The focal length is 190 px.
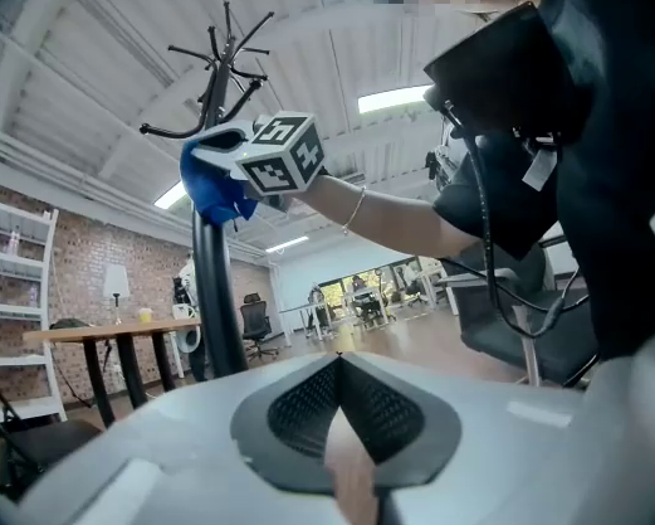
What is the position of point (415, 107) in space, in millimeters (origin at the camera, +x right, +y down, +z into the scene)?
(1212, -2170, 2046)

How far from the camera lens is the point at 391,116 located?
2311 millimetres

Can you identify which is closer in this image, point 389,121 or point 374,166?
point 389,121

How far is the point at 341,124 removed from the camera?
235.1 cm

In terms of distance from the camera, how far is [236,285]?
463.2cm

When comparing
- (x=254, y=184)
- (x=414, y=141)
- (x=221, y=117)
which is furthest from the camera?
(x=414, y=141)

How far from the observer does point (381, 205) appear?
277mm

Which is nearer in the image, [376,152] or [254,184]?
[254,184]

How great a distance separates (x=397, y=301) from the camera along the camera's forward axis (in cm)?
492.9

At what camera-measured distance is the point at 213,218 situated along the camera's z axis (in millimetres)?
258

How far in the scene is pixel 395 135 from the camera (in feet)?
7.776

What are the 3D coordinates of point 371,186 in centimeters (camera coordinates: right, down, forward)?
(102.3, -176.9, 418.5)

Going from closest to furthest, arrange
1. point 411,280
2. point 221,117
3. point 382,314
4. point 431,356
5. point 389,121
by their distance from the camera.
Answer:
point 221,117, point 431,356, point 389,121, point 382,314, point 411,280

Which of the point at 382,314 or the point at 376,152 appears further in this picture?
the point at 382,314

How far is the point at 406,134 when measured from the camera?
2349mm

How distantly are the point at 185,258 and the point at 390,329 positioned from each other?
407.7 centimetres

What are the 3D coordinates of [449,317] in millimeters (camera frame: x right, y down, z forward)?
(1857, 864, 2549)

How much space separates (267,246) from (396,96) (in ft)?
14.707

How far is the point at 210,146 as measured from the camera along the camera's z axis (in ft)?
0.775

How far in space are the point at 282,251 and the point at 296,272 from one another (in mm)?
754

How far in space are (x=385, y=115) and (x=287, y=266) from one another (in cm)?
441.0

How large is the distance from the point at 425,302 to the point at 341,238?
2.826 meters

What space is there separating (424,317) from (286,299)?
372.4 centimetres
